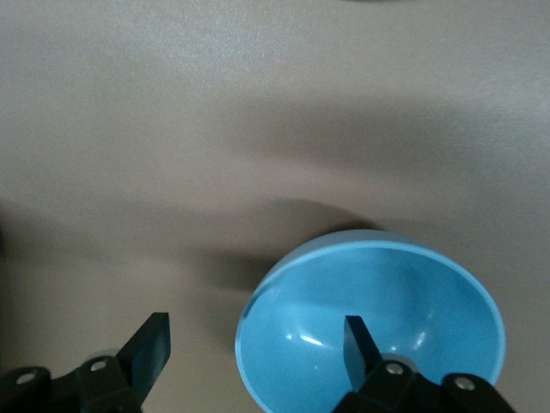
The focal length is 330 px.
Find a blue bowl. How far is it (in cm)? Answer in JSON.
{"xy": [424, 309], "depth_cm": 20.6}
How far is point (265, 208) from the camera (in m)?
0.205
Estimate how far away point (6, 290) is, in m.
0.241
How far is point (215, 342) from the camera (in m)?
0.245
